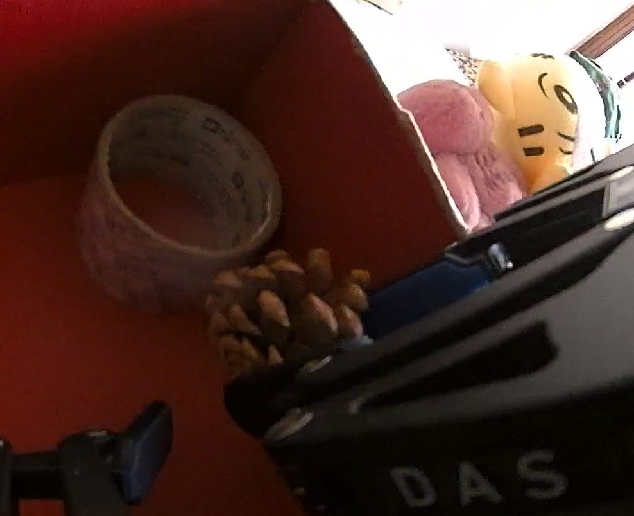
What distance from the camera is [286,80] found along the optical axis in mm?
204

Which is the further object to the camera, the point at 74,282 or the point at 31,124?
the point at 74,282

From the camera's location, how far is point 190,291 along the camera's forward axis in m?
0.20

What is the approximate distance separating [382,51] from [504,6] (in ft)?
2.20

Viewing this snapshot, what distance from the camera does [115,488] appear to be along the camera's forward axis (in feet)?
0.24

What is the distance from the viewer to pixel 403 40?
519mm

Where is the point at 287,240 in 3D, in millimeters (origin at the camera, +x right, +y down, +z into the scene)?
(-14, -8, 225)

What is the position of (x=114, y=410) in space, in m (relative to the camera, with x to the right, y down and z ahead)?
(-0.088, 0.066, 0.188)

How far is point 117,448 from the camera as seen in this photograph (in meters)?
0.10

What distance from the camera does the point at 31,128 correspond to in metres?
0.17

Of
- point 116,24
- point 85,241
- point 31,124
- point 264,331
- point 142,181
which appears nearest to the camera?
point 264,331

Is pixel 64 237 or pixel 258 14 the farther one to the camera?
pixel 64 237

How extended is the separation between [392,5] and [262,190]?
1.396ft

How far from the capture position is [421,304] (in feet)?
0.44

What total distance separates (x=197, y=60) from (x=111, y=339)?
0.428ft

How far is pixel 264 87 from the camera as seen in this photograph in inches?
8.53

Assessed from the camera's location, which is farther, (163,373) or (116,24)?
(163,373)

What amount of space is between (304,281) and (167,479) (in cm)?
12.2

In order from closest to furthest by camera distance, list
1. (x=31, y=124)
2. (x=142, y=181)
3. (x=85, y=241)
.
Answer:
(x=31, y=124) → (x=85, y=241) → (x=142, y=181)

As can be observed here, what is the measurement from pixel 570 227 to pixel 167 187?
0.681ft

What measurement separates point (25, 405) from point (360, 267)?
0.15 m

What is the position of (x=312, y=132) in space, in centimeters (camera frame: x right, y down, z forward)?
(-0.1, -5.4, 20.0)

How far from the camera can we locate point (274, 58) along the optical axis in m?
0.21
